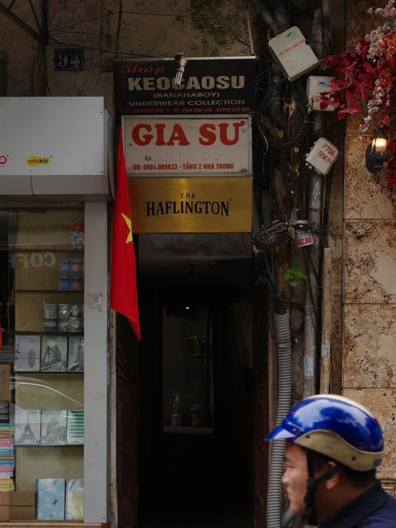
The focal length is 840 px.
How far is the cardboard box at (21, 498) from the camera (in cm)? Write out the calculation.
Opposite edges: (10, 498), (35, 498)
Physical span ≈ 20.7 cm
Apparent span = 35 - 10 = 25 px
Depth = focal length * physical span / apparent span = 840 * 20.7 / 25 = 695.5 cm
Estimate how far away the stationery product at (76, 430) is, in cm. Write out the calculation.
Opposite edges: (75, 410), (75, 445)
Physical span ≈ 29.2 cm
Apparent span = 445 - 410 = 35 px
Depth = focal length * physical span / apparent span = 840 * 29.2 / 35 = 700.8 cm
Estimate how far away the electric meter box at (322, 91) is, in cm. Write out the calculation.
Opposite edges: (320, 75), (320, 111)
Physical span ≈ 29.0 cm
Apparent span = 111 - 75 = 36 px
Depth = focal length * physical span / apparent span = 840 * 29.0 / 36 = 676.7 cm
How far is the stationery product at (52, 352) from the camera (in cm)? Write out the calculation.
Opposite edges: (53, 336), (53, 372)
Physical span ≈ 30.8 cm
Apparent span = 372 - 336 = 36 px
Depth = focal length * physical span / apparent span = 840 * 30.8 / 36 = 718.7 cm
